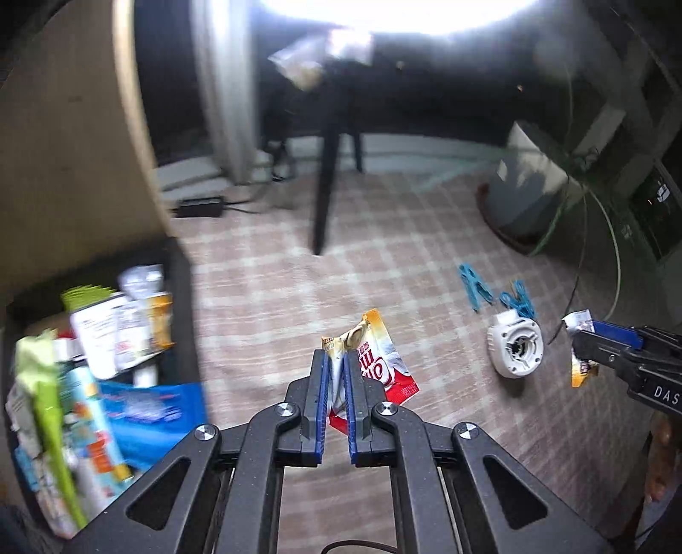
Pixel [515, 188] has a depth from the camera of 10.4 in.
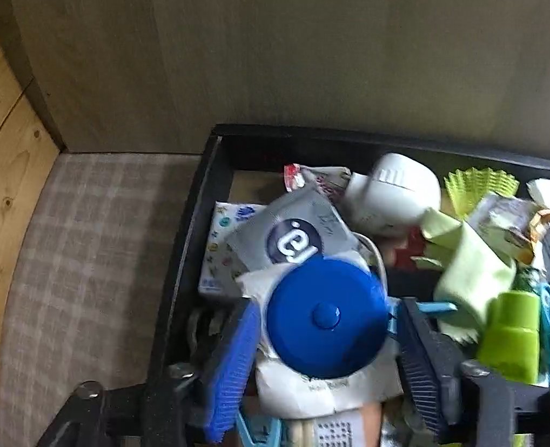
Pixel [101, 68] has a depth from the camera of 9.1 in.
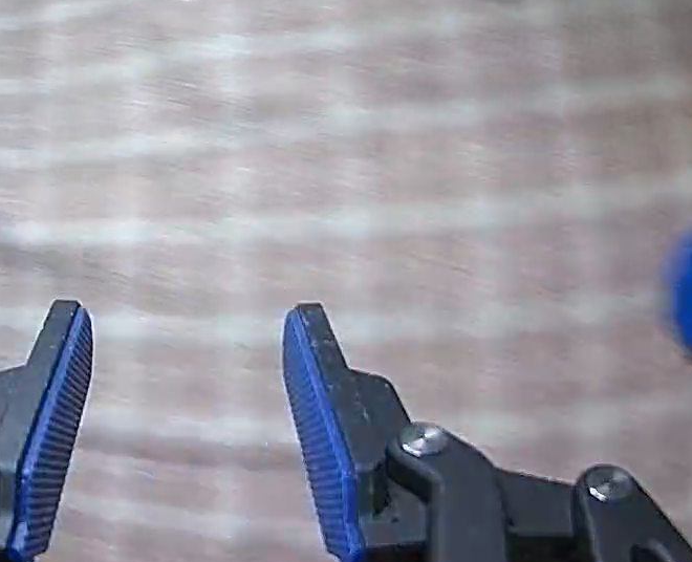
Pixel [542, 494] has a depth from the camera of 3.3 in.
